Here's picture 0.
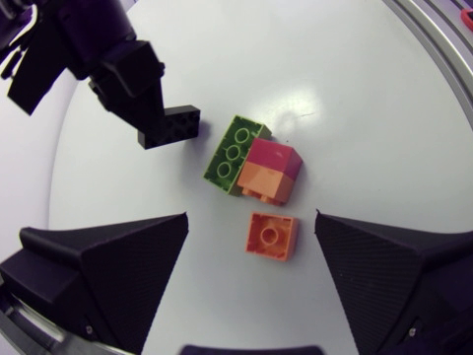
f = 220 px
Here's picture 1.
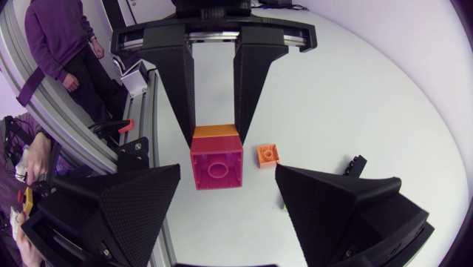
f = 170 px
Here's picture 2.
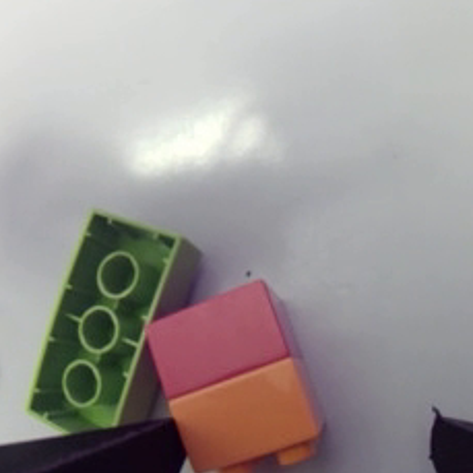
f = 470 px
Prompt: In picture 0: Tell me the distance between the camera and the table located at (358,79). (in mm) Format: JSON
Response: {"estimate_mm": 174}

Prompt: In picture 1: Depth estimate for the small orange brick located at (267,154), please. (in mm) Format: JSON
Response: {"estimate_mm": 263}

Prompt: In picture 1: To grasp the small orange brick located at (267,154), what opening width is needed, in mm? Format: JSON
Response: {"estimate_mm": 33}

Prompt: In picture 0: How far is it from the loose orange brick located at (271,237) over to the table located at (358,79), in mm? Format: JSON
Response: {"estimate_mm": 153}

